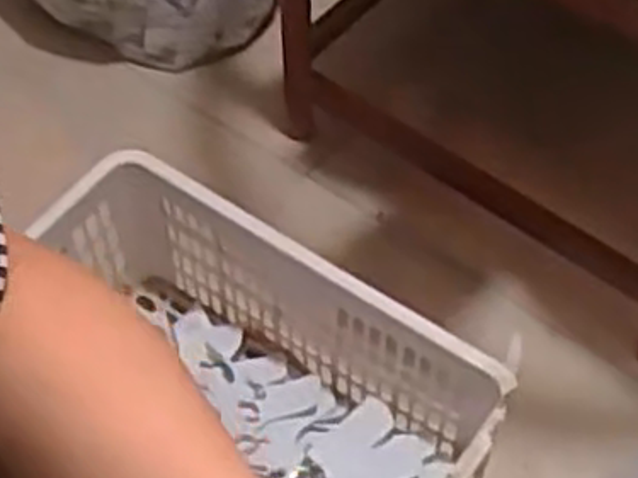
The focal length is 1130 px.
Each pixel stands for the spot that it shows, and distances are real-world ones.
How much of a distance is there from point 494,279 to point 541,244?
75 mm

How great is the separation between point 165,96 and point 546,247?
51.6 centimetres

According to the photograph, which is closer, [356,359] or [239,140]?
[356,359]

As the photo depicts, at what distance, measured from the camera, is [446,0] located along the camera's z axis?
1.495m

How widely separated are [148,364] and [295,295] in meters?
0.711

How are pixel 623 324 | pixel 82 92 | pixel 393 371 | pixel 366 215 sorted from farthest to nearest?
pixel 82 92 > pixel 366 215 > pixel 623 324 > pixel 393 371

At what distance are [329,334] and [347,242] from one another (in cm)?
26.2

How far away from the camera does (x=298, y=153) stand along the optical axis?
1354 mm

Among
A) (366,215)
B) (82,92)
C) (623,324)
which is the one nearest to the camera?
(623,324)

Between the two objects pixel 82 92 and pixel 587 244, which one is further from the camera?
pixel 82 92

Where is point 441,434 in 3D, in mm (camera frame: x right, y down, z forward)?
(115, 183, 1056)

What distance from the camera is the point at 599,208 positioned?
1383 mm

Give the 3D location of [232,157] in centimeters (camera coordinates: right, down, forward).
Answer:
(-10.5, -9.9, 136.5)

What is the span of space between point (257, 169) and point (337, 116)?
0.398ft

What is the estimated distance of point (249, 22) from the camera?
1465 millimetres

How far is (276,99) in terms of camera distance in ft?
4.456

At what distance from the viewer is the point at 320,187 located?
133.2 cm

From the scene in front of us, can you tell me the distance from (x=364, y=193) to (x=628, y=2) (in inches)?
18.02

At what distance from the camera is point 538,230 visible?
3.912 ft

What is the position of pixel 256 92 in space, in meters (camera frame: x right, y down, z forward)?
(-0.077, -0.178, 1.374)

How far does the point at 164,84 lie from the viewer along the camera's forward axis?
141.6cm

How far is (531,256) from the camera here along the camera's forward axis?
3.942 ft

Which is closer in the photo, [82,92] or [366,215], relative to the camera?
[366,215]
